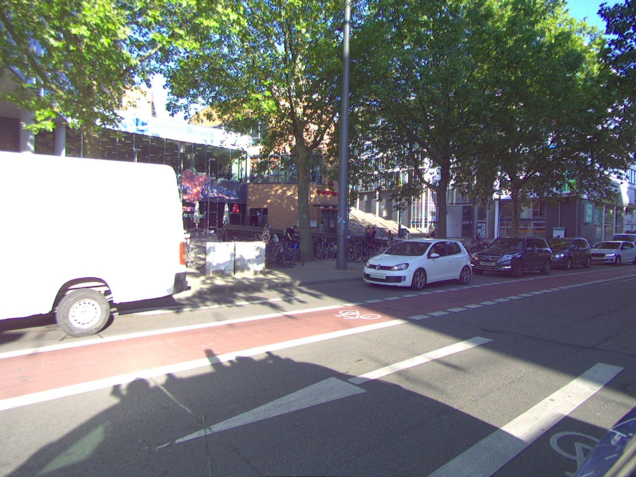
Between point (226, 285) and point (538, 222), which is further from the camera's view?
point (538, 222)

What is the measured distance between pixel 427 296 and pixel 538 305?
7.68 ft

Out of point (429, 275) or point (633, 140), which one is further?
point (633, 140)

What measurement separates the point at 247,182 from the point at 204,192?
17.8 ft

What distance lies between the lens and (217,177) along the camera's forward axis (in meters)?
43.8

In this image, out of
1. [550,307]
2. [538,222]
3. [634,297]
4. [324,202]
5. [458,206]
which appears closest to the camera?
[550,307]

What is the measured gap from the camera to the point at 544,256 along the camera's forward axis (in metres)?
16.8

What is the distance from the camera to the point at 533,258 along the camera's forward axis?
16.2m

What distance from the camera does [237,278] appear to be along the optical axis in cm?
1161

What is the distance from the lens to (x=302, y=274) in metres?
12.9

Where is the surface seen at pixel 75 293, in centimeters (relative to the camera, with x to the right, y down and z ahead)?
(-351, 76, 559)

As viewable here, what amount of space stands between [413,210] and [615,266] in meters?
54.0

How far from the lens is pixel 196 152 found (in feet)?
158

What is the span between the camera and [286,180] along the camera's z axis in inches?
1769

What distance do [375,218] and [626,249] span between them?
50154 millimetres

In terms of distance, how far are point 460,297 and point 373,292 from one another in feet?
7.02

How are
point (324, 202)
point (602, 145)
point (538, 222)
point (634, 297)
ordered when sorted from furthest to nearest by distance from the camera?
1. point (538, 222)
2. point (324, 202)
3. point (602, 145)
4. point (634, 297)

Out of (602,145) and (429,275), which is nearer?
(429,275)

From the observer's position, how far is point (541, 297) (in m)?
9.92

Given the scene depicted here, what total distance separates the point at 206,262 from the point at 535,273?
521 inches

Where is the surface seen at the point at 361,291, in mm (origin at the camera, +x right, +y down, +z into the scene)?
(1140, 1357, 10568)

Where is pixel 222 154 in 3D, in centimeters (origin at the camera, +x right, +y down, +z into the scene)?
(-1203, -1017, 4882)

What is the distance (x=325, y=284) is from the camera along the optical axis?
11992mm
